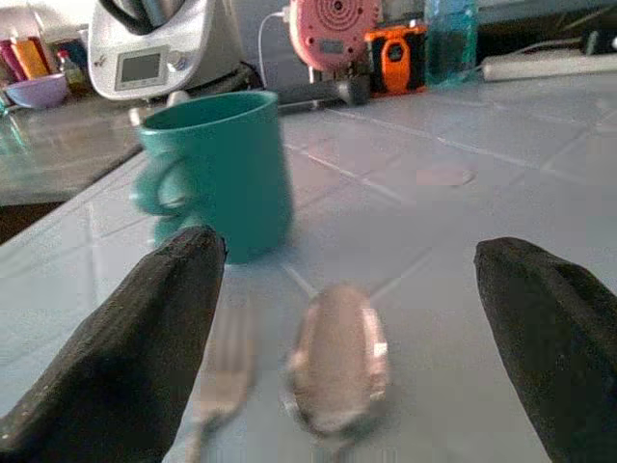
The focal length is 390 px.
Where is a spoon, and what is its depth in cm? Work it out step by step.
Location: (337, 362)
Edge pixels: (288, 361), (387, 384)
Size in pixels = sqrt((387 - 288)**2 + (384 - 361)**2) = 102 px
Real size ~ 4.4 cm
Depth = focal length * real size / size in pixels = 390 * 4.4 / 102 = 16.8 cm
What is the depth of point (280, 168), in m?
0.229
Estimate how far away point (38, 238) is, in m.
0.331
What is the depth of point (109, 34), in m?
0.819
